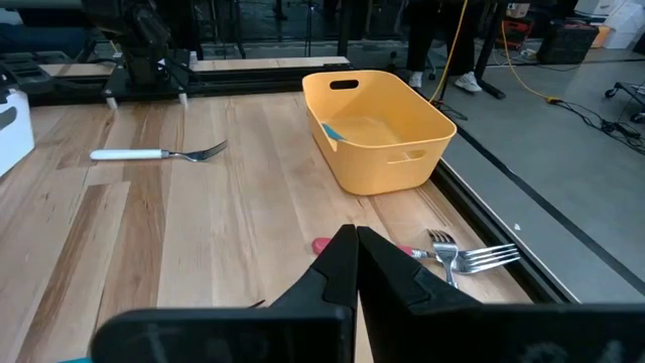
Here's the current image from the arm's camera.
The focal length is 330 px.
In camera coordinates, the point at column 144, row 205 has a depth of 1.2 feet.
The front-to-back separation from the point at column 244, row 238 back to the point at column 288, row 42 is 10.5 feet.
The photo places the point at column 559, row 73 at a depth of 11.6 feet.
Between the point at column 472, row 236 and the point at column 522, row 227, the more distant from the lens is the point at column 522, row 227.
